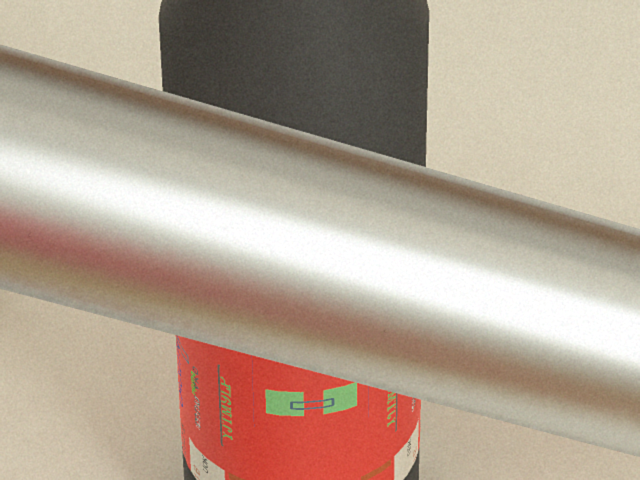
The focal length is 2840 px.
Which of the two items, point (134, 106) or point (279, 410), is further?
point (279, 410)

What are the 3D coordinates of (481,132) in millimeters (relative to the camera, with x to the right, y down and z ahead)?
(71, -47, 1246)

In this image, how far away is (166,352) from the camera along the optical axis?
3.744ft

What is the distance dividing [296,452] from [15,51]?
43.0 centimetres

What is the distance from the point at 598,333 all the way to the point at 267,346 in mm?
70

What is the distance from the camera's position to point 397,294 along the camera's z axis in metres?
0.59

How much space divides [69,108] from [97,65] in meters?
0.72

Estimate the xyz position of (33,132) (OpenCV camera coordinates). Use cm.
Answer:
(-5.7, -2.1, 56.4)

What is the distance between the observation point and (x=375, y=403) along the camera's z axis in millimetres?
990

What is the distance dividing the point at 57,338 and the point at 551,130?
24.6 centimetres

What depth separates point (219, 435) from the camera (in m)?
1.00

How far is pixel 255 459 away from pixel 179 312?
1.381 ft

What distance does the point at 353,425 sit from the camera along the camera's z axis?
3.249 feet

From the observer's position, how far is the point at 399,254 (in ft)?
1.92

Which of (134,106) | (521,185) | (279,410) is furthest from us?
(521,185)

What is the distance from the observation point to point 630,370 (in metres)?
0.60

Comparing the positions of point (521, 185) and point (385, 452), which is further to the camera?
point (521, 185)

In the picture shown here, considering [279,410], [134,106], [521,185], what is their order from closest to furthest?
[134,106], [279,410], [521,185]

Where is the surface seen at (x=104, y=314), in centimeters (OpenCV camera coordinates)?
(-4.5, 1.5, 59.1)

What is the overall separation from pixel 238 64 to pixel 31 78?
322mm

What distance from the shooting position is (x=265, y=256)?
0.58 m

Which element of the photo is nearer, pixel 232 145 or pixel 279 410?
pixel 232 145

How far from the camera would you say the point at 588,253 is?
602 millimetres
